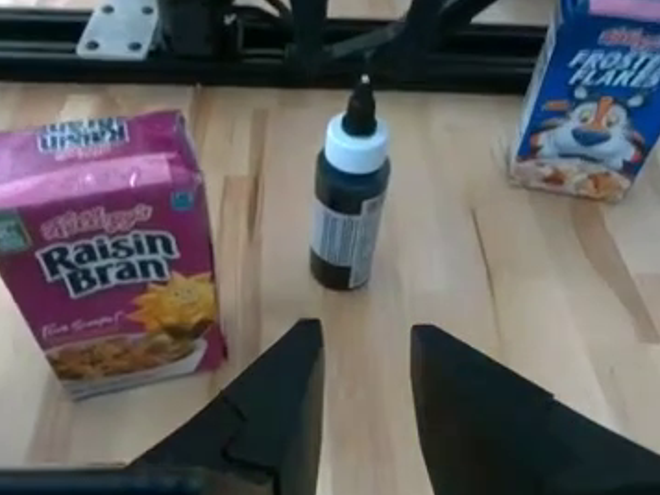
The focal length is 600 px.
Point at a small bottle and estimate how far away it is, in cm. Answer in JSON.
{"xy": [352, 159], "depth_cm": 26.1}
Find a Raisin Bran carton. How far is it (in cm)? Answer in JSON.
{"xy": [93, 220], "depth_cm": 19.8}
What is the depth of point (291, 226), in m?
0.352
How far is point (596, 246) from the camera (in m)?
0.354
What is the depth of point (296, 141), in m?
0.404
